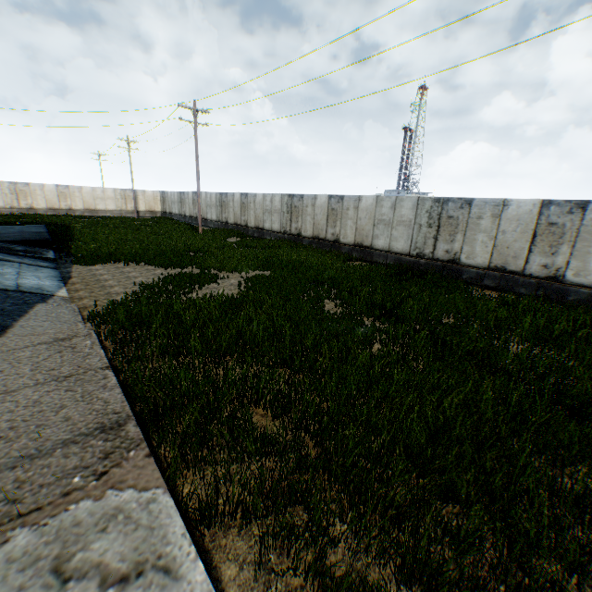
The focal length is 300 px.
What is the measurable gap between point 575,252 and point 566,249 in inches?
10.9

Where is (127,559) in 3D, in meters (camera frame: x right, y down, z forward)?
(-1.22, 1.90, 2.13)

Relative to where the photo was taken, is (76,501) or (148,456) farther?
(148,456)

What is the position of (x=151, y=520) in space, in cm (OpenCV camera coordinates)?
(-117, 182, 240)

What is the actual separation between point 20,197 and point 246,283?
128 feet

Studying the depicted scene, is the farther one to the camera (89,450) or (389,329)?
(389,329)

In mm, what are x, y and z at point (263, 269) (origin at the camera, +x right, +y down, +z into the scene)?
(-1531, -1229, 13797)

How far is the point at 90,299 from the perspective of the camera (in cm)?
920

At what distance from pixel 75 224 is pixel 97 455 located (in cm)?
2926

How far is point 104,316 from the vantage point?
7426mm

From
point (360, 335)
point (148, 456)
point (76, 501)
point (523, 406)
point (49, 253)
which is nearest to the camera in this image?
point (76, 501)

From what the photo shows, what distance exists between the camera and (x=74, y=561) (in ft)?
6.89

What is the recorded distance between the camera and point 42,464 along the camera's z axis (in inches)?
111

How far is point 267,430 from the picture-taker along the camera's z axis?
155 inches

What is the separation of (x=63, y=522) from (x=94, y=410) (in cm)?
142

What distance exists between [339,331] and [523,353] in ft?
13.8

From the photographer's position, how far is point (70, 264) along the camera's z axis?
44.1 ft

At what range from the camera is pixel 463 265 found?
13508 millimetres

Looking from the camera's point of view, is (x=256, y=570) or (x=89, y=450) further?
(x=89, y=450)

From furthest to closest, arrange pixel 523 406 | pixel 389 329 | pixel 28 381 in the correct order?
pixel 389 329, pixel 523 406, pixel 28 381

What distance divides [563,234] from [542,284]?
6.31ft

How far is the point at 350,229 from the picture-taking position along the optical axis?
59.4ft

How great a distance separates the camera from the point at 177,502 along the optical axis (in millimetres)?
3037
